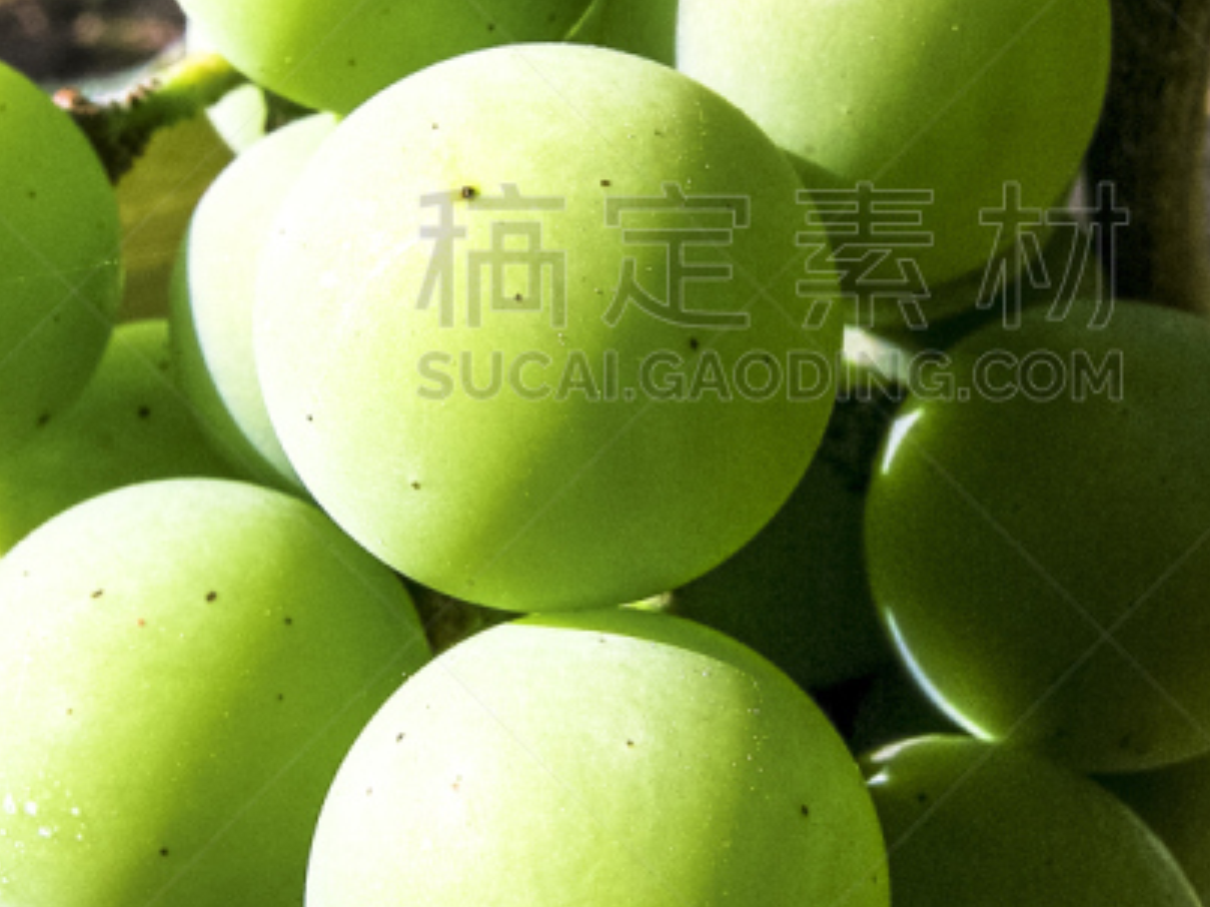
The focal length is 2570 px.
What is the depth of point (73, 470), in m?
0.120
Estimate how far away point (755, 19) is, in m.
0.101
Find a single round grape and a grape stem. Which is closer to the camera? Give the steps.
Single round grape: pixel (544, 328), depth ~ 9.1 cm
Grape stem: pixel (148, 106), depth ~ 12.2 cm
Comparison: 9.1 < 12.2
Closer to the camera: single round grape
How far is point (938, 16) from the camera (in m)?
0.100
